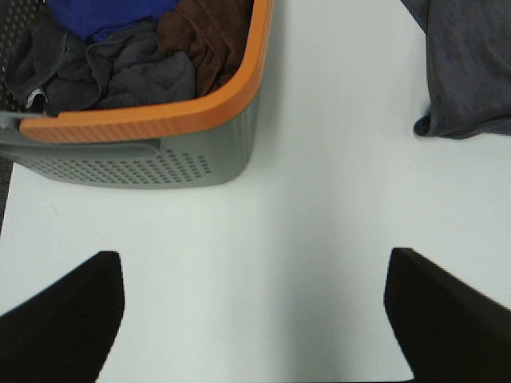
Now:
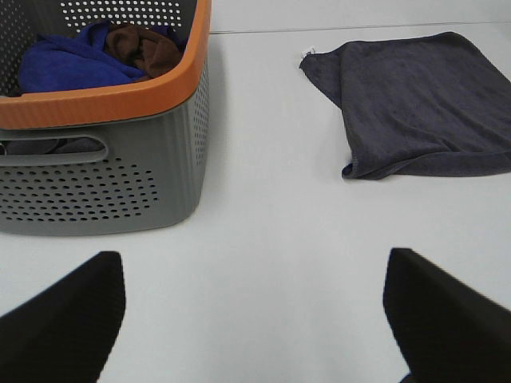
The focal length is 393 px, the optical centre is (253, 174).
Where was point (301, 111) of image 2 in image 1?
[375, 33]
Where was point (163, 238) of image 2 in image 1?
[214, 197]
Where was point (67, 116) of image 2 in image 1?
[113, 134]
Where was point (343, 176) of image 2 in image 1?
[416, 133]
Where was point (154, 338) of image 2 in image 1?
[209, 301]
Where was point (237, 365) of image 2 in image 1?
[284, 334]
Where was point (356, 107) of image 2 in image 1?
[445, 33]
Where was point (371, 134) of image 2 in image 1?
[458, 78]
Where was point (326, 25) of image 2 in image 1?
out of view
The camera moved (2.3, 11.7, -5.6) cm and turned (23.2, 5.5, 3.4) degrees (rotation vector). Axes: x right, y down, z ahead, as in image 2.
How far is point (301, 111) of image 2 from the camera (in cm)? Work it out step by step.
Same point in image 1: (375, 33)
Lens distortion: small
With the camera's turn undone = (375, 33) rotated by (-23.2, -5.5, -3.4) degrees = (325, 194)
Disparity in y = 194 - 111 = 83 px
Pixels from centre = 194 - 174 = 20 px
Depth = (focal length × move down - pixels from centre × move ahead) / disparity = (393 × 11.7 - 20 × (-5.6)) / 83 = (4598.1 - (-112)) / 83 = 4710.1 / 83 = 56.7 cm
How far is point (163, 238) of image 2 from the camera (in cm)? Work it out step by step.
Same point in image 1: (214, 197)
Lens distortion: small
With the camera's turn undone = (214, 197) rotated by (-23.2, -5.5, -3.4) degrees = (175, 376)
Disparity in y = 376 - 238 = 138 px
Pixels from centre = 376 - 174 = 202 px
Depth = (focal length × move down - pixels from centre × move ahead) / disparity = (393 × 11.7 - 202 × (-5.6)) / 138 = (4598.1 - (-1131.2)) / 138 = 5729.3 / 138 = 41.5 cm
